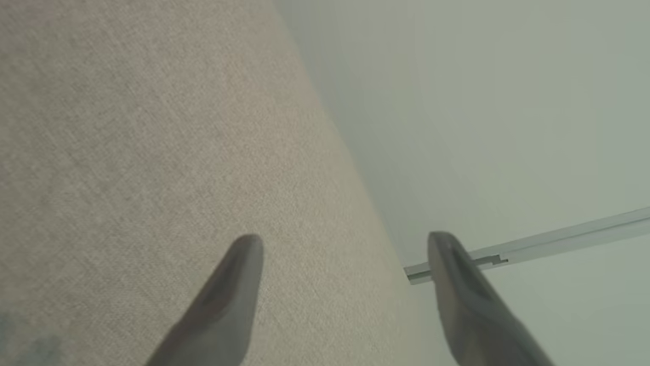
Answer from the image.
Of the pair the spot at pixel 323,363 and the spot at pixel 579,314, the one farther out is the spot at pixel 579,314.
The 3D distance between the spot at pixel 323,363 and the spot at pixel 313,185 comes to 13.2 cm.
The depth of the spot at pixel 472,231 is 87.6 cm.
The distance of the spot at pixel 579,314 from the spot at pixel 419,248 is about 41.1 cm.
The scene depth at the spot at pixel 313,185 is 33.5 cm.
The spot at pixel 419,248 lies at roughly 92.6 cm from the camera.
